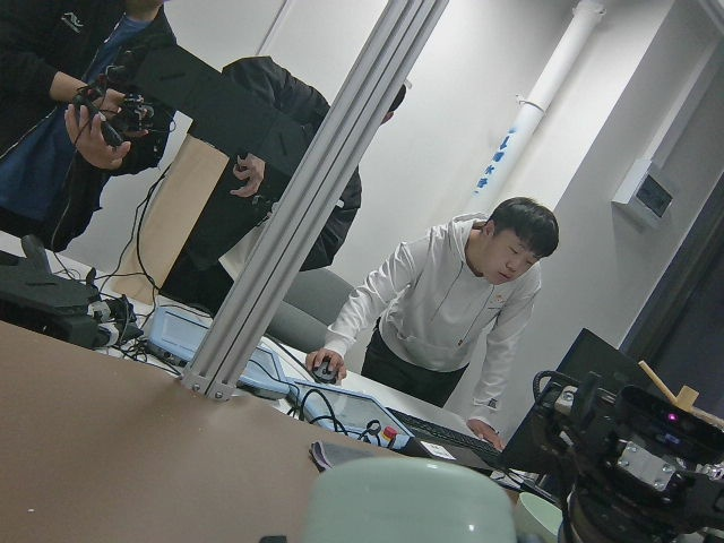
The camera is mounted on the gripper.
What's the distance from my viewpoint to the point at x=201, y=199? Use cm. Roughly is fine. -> 121 centimeters.
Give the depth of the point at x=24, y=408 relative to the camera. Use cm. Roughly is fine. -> 48 centimeters.
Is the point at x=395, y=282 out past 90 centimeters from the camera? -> Yes.
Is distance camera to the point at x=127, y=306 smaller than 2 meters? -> Yes.
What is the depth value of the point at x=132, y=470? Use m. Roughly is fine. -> 0.48 meters.
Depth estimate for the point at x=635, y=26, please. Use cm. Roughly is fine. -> 252 centimeters.
